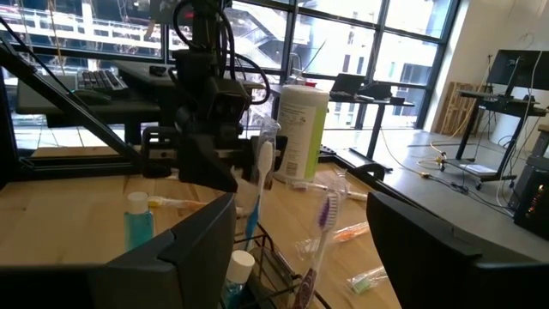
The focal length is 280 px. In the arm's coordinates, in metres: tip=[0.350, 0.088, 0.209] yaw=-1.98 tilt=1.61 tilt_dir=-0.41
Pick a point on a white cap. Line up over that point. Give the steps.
White cap: at (243, 261)
Where the gripper would land: below the image
Offset right in the image: about -0.036 m
Offset up in the image: about 0.110 m
Image right, in the arm's axes = (cos(yaw), sin(yaw)) = (cos(-1.98), sin(-1.98)) = (-0.398, -0.917)
Image up, in the arm's axes = (-sin(yaw), cos(yaw)) = (0.917, -0.398)
Move = offset right * image right + offset up * image up = -0.036 * (-0.398, -0.917) + 0.110 * (0.917, -0.398) = (0.115, -0.011) m
New position = tip + move = (0.350, 0.088) + (0.115, -0.011) = (0.465, 0.077) m
Length of the move = sqrt(0.115^2 + (-0.011)^2) = 0.116 m
Lined up to begin with (within 0.02 m)? 0.116 >= 0.02, so no
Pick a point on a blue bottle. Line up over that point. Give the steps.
Blue bottle: at (138, 215)
Where the gripper would land: below the image
Offset right in the image: about -0.177 m
Offset up in the image: about 0.202 m
Image right, in the arm's axes = (cos(yaw), sin(yaw)) = (cos(-1.98), sin(-1.98)) = (-0.398, -0.917)
Image up, in the arm's axes = (-sin(yaw), cos(yaw)) = (0.917, -0.398)
Move = offset right * image right + offset up * image up = -0.177 * (-0.398, -0.917) + 0.202 * (0.917, -0.398) = (0.256, 0.082) m
New position = tip + move = (0.350, 0.088) + (0.256, 0.082) = (0.606, 0.170) m
Length of the move = sqrt(0.256^2 + 0.082^2) = 0.269 m
Lined up to begin with (within 0.02 m)? 0.269 >= 0.02, so no
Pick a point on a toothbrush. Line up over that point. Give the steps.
Toothbrush: at (266, 151)
Where the gripper would land: below the image
Offset right in the image: about -0.022 m
Offset up in the image: about 0.177 m
Image right, in the arm's axes = (cos(yaw), sin(yaw)) = (cos(-1.98), sin(-1.98)) = (-0.398, -0.917)
Image up, in the arm's axes = (-sin(yaw), cos(yaw)) = (0.917, -0.398)
Move = offset right * image right + offset up * image up = -0.022 * (-0.398, -0.917) + 0.177 * (0.917, -0.398) = (0.171, -0.050) m
New position = tip + move = (0.350, 0.088) + (0.171, -0.050) = (0.521, 0.038) m
Length of the move = sqrt(0.171^2 + (-0.050)^2) = 0.178 m
Lined up to begin with (within 0.02 m)? 0.178 >= 0.02, so no
